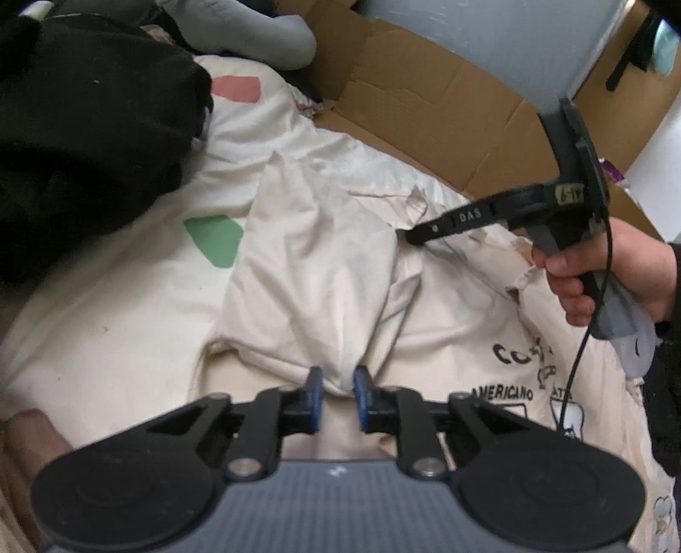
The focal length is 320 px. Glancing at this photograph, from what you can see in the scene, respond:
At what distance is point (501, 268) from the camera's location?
0.36 meters

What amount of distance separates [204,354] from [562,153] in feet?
0.85

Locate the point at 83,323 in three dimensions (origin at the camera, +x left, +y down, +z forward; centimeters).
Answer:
(15.0, 1.5, 13.8)

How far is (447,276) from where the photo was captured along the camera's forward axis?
0.29 meters

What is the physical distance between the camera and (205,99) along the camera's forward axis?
0.20 metres

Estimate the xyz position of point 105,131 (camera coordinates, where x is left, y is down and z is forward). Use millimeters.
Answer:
(130, -92, 119)

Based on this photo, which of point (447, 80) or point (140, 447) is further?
point (447, 80)

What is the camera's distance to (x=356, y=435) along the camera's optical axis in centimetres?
16.3

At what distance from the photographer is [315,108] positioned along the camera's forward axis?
1.595 ft

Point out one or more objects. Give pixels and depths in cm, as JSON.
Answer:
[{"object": "pale bed sheet", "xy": [106, 323], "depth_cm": 14.7}, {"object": "cardboard box wall", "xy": [425, 106], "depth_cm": 48.5}, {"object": "cream T-shirt", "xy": [315, 272], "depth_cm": 20.9}]

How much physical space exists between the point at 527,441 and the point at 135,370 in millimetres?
175

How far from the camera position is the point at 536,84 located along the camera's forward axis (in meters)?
0.39

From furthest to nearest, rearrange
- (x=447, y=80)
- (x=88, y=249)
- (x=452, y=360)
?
1. (x=447, y=80)
2. (x=452, y=360)
3. (x=88, y=249)

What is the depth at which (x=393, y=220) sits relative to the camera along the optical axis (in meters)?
0.31

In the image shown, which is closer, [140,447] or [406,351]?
[140,447]

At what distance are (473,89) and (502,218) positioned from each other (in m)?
0.41

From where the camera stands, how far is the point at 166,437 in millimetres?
63

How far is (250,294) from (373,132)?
0.51 metres
